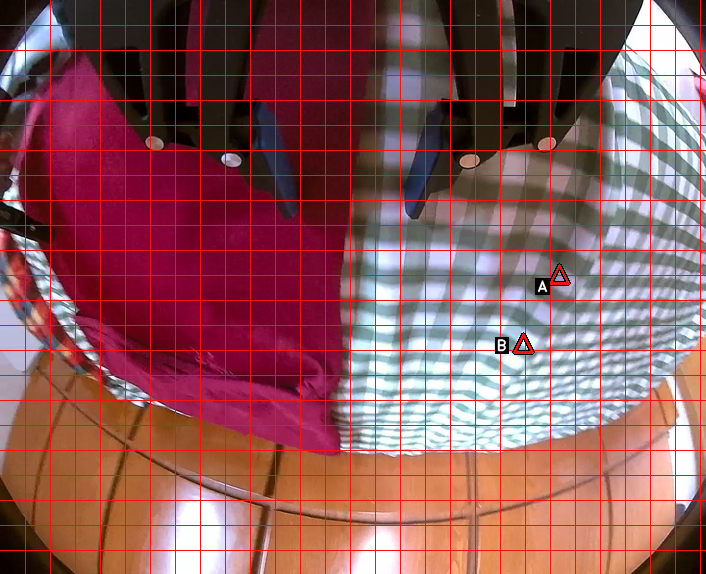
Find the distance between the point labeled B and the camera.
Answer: 17.3cm
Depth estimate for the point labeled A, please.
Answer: 13.1cm
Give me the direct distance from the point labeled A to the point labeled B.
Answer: 6.7cm
